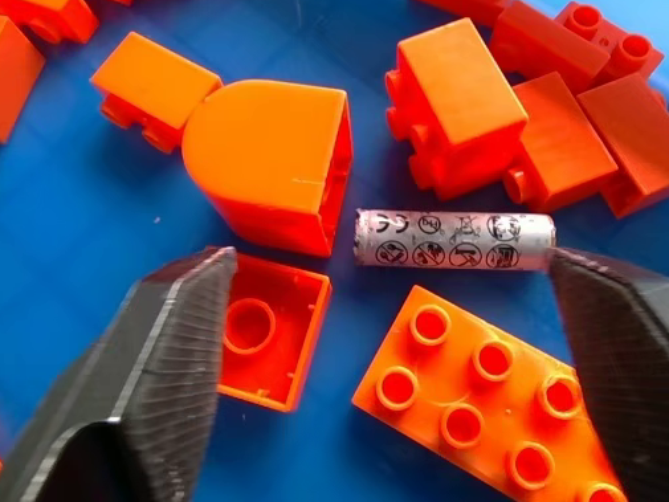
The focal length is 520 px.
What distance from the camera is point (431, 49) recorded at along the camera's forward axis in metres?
0.125

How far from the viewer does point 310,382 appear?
5.13 inches

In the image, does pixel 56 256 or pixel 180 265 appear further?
pixel 56 256

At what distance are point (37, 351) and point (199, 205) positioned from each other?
0.056 m

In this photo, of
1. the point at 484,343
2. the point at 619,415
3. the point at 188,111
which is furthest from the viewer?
the point at 188,111

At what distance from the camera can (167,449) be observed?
0.069m

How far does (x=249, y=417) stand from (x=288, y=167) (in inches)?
2.40

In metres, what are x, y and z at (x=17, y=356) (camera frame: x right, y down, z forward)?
(-0.082, 0.027, 0.137)

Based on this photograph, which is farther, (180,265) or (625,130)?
(625,130)

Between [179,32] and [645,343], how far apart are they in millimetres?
162

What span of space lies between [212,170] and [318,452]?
0.230 ft

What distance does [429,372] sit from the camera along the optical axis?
0.119 metres

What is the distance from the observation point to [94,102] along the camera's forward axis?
163mm

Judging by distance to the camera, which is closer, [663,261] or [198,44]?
[663,261]

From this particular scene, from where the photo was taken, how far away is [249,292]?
12.9 cm

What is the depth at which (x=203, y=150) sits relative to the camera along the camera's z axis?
119 mm

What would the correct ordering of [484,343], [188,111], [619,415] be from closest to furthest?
[619,415]
[484,343]
[188,111]

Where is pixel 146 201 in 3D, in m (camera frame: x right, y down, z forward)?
(-0.054, -0.014, 0.151)

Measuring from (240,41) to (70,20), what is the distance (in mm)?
53

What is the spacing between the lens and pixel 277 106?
121 millimetres

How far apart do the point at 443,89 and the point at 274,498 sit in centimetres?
10.3

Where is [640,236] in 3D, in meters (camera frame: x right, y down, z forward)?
(0.083, -0.004, 0.139)

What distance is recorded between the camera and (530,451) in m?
0.109
